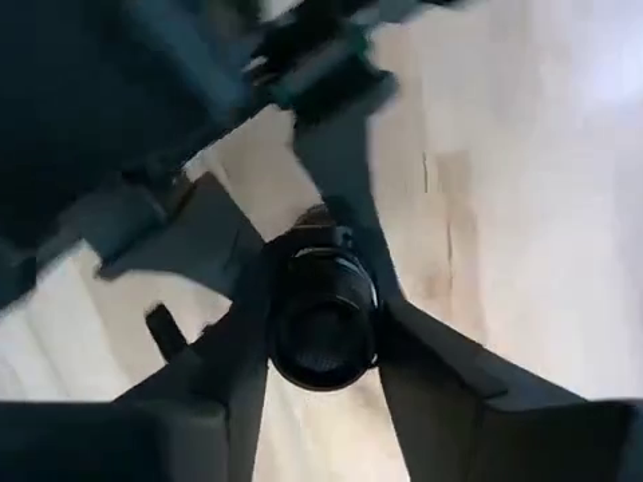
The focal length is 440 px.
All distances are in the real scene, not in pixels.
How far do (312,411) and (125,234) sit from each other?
0.566ft

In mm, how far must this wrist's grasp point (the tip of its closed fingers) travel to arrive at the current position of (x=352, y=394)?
155

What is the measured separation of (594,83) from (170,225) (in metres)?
0.194

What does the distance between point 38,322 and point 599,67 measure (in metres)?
0.331

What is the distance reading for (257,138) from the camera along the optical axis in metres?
0.220

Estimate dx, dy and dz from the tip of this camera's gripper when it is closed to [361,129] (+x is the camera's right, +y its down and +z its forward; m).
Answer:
(0.009, -0.052, 0.022)

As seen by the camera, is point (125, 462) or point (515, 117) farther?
point (515, 117)

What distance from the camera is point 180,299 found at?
0.245m

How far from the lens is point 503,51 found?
20.1cm

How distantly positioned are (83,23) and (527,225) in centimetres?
20.8

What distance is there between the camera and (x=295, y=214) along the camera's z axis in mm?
227

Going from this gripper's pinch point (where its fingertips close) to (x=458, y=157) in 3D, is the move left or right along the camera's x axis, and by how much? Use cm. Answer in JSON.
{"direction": "right", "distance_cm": 6.2}

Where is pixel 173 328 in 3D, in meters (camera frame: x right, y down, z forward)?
(-0.083, 0.049, 0.237)

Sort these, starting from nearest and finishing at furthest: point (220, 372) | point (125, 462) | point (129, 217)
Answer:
1. point (125, 462)
2. point (220, 372)
3. point (129, 217)

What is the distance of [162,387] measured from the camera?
5.9 centimetres

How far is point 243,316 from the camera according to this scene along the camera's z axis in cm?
8.8

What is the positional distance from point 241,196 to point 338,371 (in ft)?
0.487

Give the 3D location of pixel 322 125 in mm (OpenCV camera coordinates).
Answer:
(0, -33, 126)

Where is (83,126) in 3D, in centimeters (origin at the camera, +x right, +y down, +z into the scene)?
(-4.0, -1.9, 7.0)

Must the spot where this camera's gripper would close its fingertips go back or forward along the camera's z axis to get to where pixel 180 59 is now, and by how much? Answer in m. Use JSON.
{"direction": "back", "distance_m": 0.040}

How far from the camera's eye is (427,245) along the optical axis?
0.224m

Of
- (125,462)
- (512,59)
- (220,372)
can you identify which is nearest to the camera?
(125,462)

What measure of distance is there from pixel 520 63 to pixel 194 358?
7.84 inches

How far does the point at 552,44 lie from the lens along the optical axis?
0.199 meters

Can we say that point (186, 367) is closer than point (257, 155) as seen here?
Yes

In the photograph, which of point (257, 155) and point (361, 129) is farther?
point (257, 155)

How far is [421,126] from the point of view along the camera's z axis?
0.695 ft
